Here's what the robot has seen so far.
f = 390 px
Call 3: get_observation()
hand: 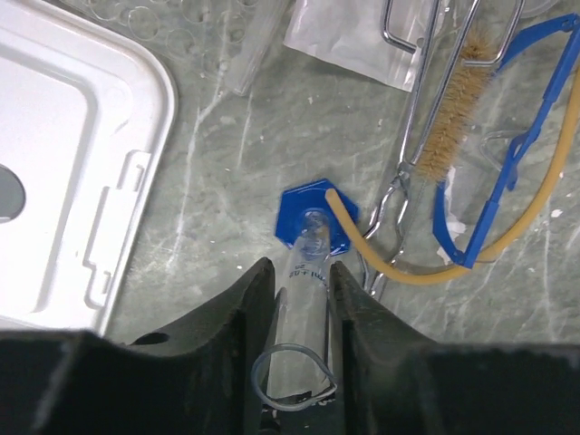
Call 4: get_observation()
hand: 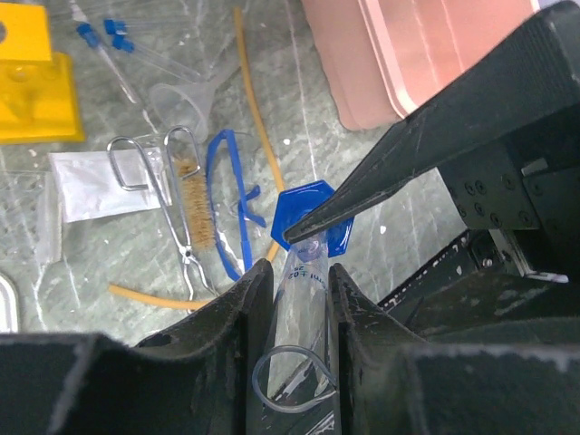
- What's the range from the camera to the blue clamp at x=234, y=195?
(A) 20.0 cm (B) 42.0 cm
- (B)
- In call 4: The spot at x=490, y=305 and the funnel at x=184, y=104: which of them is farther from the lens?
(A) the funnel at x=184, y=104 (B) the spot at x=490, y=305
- (A)
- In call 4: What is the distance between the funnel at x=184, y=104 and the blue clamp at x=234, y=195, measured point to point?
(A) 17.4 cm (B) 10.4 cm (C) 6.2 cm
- (B)
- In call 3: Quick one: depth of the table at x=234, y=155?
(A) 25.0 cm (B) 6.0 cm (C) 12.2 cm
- (A)
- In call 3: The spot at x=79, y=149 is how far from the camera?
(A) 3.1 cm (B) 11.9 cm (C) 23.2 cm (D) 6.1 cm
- (C)
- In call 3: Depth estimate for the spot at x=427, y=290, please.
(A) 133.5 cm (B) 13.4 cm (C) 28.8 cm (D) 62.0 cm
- (C)
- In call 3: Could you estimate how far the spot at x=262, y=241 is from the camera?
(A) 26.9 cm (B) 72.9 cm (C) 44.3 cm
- (A)
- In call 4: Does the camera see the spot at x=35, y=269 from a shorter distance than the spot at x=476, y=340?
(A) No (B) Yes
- (A)
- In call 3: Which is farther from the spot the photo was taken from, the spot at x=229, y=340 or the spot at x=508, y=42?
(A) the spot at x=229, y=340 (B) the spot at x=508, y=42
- (B)
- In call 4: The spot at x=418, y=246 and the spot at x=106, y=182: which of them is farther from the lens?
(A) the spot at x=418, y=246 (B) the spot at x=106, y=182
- (A)
